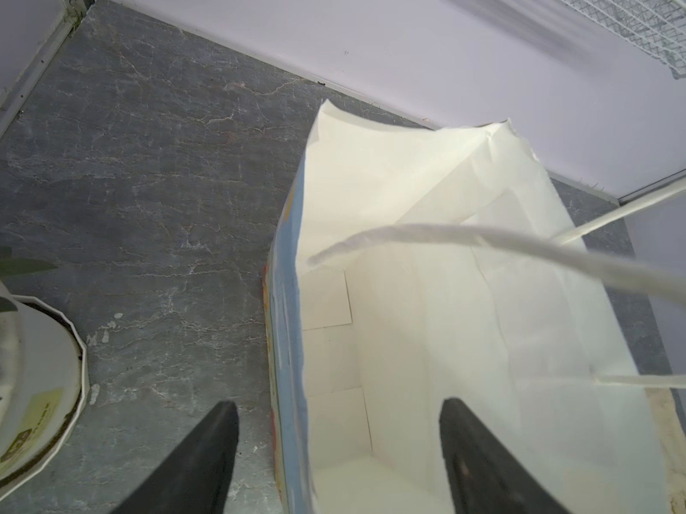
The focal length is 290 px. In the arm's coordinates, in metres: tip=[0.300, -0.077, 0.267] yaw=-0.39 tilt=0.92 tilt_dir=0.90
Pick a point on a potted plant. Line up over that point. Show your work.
Potted plant: at (0, 367)
Spot straight below the gripper: (251, 398)
Offset right in the picture: about -0.146 m
Offset up in the picture: about 0.021 m
Picture right, in the arm's axes = (cos(yaw), sin(yaw)) = (cos(-0.39), sin(-0.39)) = (0.925, -0.380)
Picture up, in the arm's axes = (-sin(yaw), cos(yaw)) = (0.380, 0.925)
Move = offset right * picture right + offset up * picture up = -0.146 * (0.925, -0.380) + 0.021 * (0.380, 0.925) = (-0.127, 0.075) m
New position = tip + move = (0.300, -0.077) + (-0.127, 0.075) = (0.173, -0.002) m
Distance to move = sqrt((-0.127)^2 + 0.075^2) = 0.147 m
Lined up before the move (within 0.02 m)? 0.147 >= 0.02, so no
